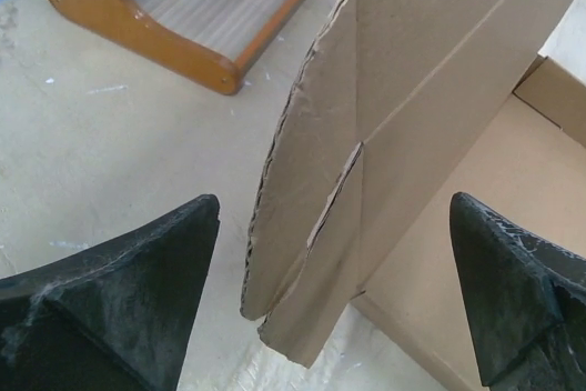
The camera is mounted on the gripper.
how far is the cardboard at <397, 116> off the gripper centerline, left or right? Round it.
right by 2 cm
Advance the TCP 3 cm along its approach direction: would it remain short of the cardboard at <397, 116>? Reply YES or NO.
NO
